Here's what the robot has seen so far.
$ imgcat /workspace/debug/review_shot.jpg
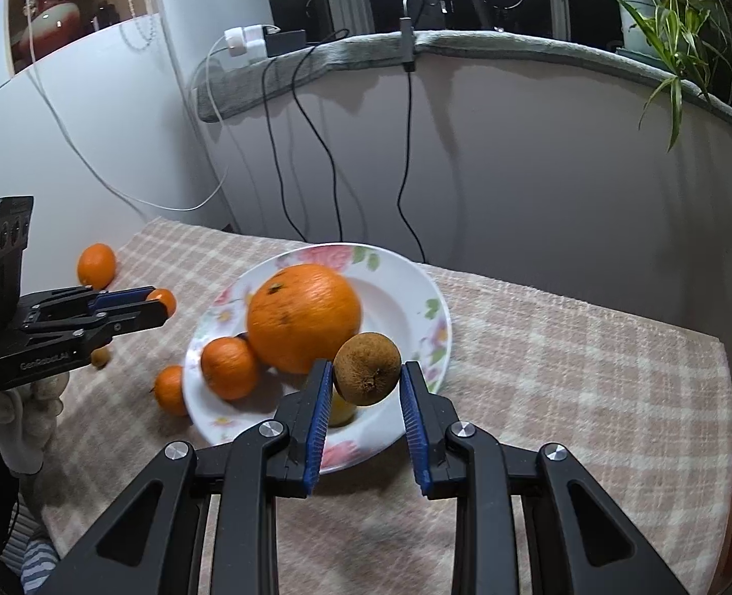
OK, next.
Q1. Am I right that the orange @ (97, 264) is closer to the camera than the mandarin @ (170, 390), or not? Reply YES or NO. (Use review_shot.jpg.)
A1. NO.

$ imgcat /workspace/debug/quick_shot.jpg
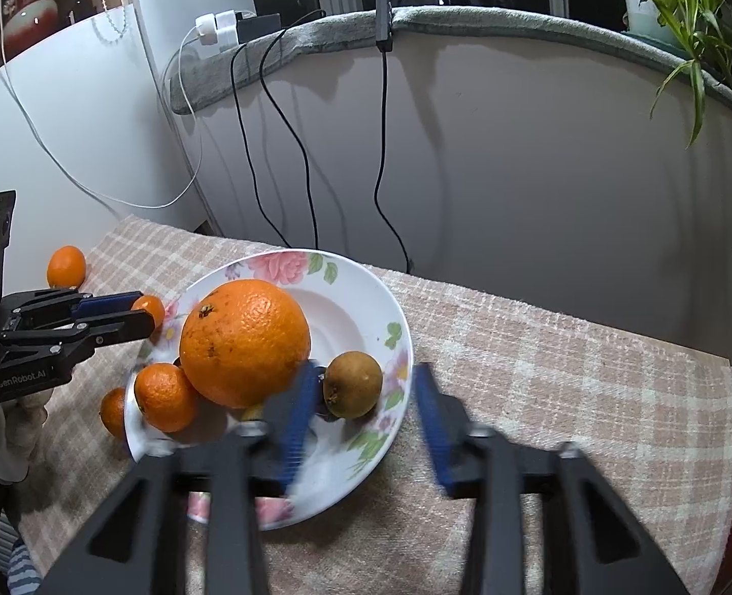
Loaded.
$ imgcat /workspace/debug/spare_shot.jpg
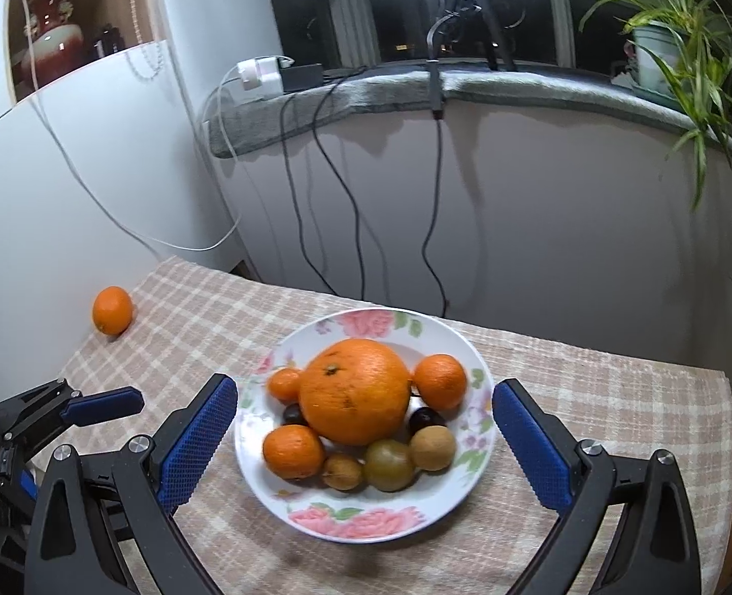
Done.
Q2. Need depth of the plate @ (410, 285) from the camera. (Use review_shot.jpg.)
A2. 21.3 centimetres.

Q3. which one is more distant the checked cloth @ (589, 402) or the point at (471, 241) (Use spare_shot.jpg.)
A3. The point at (471, 241).

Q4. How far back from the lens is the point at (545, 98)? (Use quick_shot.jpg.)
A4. 21.5 centimetres.

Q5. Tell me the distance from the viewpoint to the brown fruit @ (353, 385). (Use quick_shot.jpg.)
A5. 12.6 centimetres.

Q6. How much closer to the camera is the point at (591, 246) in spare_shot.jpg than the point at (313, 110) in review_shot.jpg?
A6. 6.3 centimetres.

